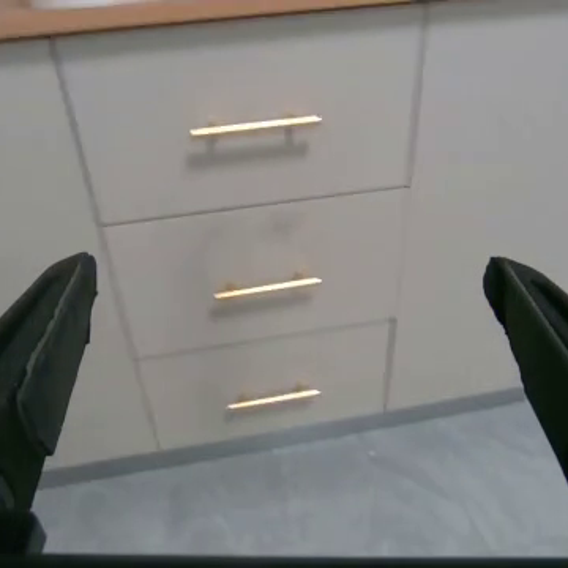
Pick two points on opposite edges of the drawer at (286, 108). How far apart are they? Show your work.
True size ~ 37.6 cm
Edges: (79, 132), (411, 95)
Size in the image = sqrt((411 - 79)**2 + (132 - 95)**2) = 334 px
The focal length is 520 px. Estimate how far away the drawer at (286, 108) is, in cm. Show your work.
Distance = focal length * true size / size in the image = 520 * 37.6 / 334 = 58.5 cm
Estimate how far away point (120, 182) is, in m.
0.596
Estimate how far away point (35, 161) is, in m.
0.567
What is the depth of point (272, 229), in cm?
66.2
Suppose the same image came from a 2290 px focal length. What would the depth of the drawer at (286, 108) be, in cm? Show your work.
Distance = focal length * true size / size in the image = 2290 * 37.6 / 334 = 257.8 cm
